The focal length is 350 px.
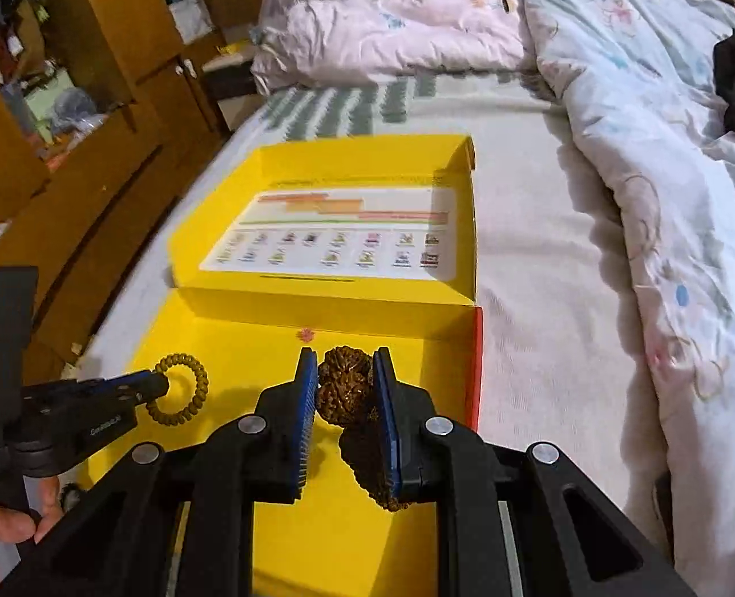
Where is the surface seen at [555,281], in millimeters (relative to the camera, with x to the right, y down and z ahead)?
(198, -15, 335)

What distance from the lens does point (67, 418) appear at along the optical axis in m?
0.114

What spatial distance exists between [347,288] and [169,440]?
0.238 m

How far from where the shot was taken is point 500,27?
0.609 m

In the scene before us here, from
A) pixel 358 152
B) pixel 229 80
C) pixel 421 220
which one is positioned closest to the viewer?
pixel 421 220

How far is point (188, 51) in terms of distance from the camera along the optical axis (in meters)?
1.148

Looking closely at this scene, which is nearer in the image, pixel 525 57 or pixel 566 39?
pixel 566 39

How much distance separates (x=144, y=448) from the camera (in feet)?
0.207

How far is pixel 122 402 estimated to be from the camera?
6.00 inches

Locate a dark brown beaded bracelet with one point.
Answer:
(344,384)

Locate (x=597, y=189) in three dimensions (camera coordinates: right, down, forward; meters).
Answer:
(0.322, -0.142, 0.397)

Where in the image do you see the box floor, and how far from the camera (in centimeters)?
[213,338], 37.6 centimeters

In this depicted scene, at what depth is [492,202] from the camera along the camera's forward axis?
408mm

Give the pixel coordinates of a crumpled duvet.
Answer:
(664, 145)

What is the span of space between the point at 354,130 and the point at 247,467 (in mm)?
603

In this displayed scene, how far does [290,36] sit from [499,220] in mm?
688

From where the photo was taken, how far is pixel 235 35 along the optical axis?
1.301 metres

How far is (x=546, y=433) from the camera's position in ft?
0.844

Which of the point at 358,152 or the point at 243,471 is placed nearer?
the point at 243,471

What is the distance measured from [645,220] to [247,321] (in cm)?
45.3
